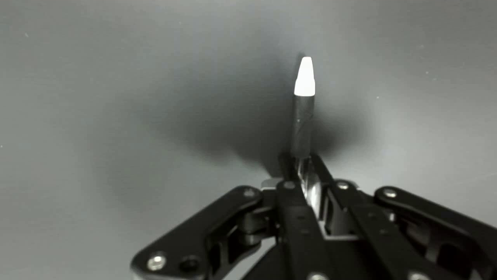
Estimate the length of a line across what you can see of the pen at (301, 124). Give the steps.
True size ≈ 1.1 cm
Edge pixels: (292, 124), (312, 126)
Apparent size = √((312 − 292)² + (126 − 124)²) = 20 px
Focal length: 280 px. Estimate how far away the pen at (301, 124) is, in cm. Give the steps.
Distance = focal length × true size / apparent size = 280 × 1.1 / 20 = 15.4 cm
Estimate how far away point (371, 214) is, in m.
0.099
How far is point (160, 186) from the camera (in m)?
0.176
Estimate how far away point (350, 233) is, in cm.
10.3
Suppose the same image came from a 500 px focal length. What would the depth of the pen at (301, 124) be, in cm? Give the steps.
Distance = focal length × true size / apparent size = 500 × 1.1 / 20 = 27.5 cm
